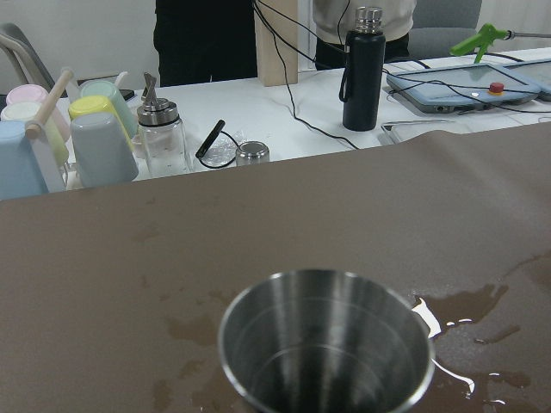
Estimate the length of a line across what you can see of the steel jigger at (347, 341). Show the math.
Real span ≈ 8.6 cm
Opposite edges: (218, 341), (430, 341)
Span in the image = 430 - 218 = 212 px
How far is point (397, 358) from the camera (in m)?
0.178
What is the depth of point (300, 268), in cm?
35.4
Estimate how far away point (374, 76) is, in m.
0.765
